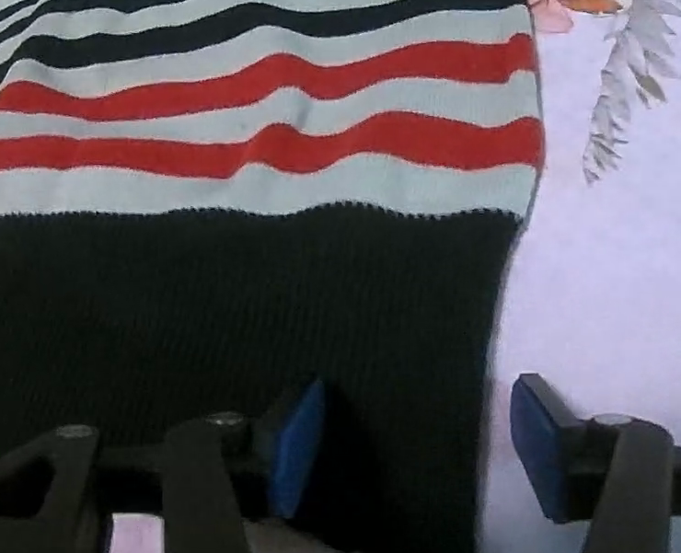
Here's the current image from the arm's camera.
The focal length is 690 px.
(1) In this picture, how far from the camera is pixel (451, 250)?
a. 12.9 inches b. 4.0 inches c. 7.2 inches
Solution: c
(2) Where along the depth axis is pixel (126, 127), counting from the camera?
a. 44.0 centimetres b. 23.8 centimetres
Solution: b
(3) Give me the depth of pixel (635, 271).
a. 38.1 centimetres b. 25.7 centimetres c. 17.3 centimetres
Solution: c
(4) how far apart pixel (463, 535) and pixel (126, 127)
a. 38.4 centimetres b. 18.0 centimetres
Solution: b
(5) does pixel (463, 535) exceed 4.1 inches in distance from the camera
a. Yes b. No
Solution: a
